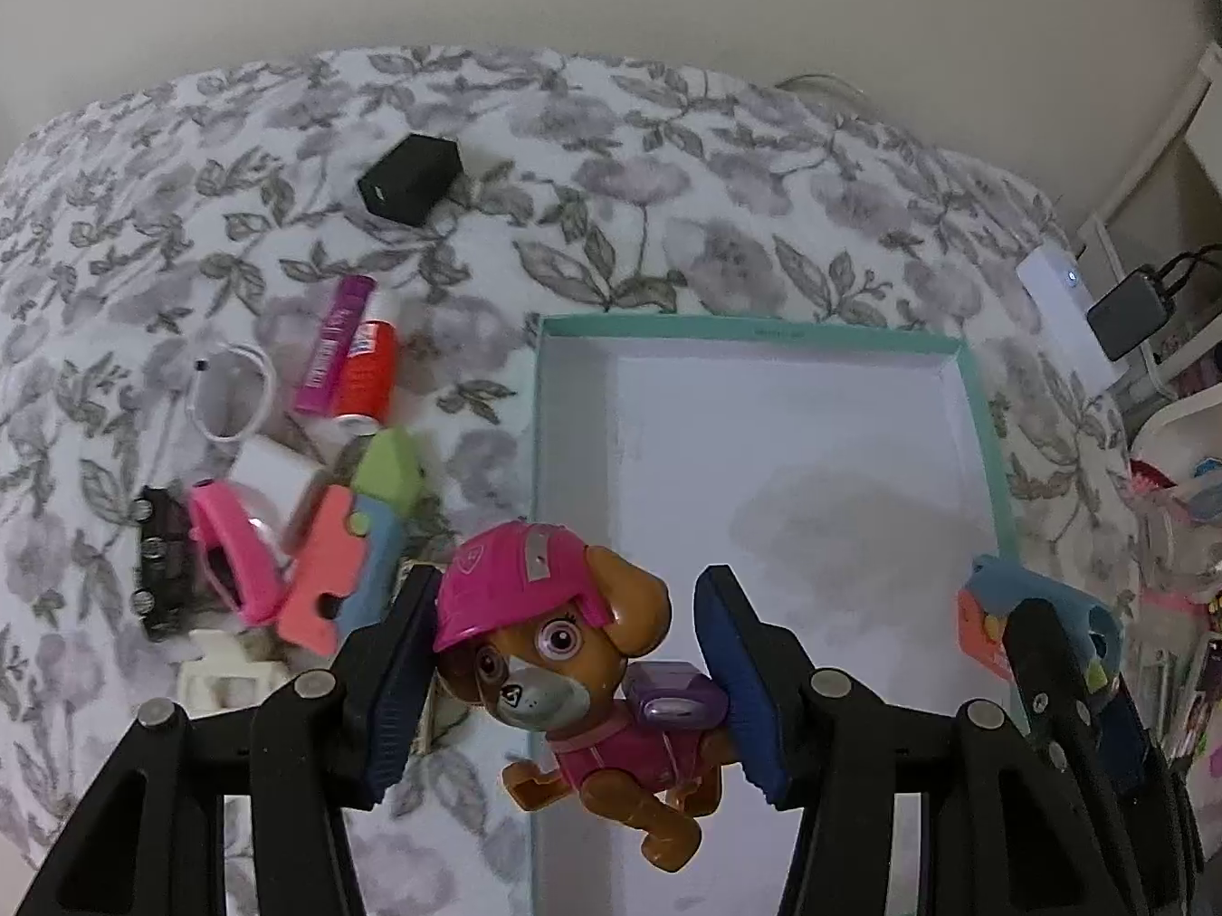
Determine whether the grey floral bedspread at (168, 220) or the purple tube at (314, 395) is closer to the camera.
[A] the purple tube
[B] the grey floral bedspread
A
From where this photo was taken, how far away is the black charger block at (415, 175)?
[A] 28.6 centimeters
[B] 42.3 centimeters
A
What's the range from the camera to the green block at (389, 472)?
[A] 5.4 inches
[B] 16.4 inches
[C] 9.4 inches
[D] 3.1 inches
C
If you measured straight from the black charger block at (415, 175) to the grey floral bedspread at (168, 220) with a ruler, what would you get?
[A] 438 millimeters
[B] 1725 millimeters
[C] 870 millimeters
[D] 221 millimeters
D
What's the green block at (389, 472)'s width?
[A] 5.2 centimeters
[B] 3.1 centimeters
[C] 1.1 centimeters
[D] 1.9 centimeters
B
